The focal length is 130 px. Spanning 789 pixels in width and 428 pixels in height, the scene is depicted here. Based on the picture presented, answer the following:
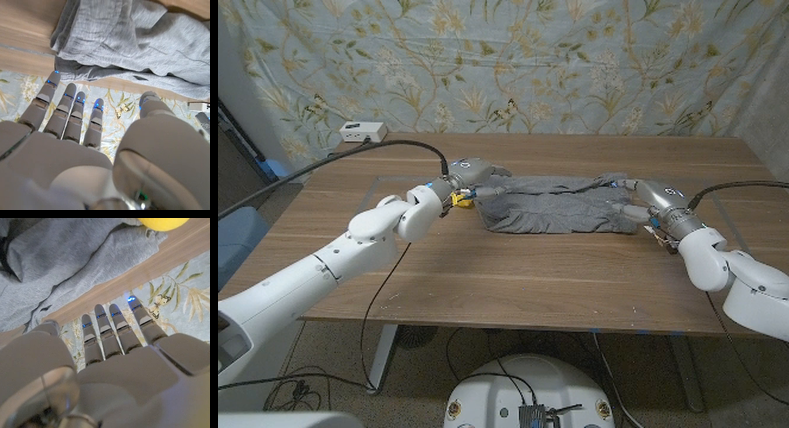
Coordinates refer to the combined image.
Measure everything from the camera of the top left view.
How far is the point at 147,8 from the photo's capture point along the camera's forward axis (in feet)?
0.48

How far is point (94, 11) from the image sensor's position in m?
0.13

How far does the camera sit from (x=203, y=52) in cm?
23.3

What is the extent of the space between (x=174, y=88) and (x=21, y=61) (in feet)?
1.43

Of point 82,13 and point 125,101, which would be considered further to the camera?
point 125,101

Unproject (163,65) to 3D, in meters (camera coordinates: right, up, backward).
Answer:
(0.106, 0.069, -0.269)

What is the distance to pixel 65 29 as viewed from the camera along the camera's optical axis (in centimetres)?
17.5

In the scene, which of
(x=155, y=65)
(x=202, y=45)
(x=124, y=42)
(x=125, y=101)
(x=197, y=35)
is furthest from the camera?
(x=125, y=101)

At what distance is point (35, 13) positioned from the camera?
0.17 meters

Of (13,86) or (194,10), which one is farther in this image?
(13,86)

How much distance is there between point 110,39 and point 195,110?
878mm

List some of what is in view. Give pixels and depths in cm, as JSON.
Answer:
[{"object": "shorts", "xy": [155, 47], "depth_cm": 19.9}]

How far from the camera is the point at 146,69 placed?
31.1 cm

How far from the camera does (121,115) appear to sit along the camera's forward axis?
69.1cm

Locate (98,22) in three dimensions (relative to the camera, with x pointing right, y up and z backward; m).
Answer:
(-0.008, 0.077, -0.134)

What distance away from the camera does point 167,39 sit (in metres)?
0.18

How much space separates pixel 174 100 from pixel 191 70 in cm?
59.3

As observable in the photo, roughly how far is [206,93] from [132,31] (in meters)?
0.37
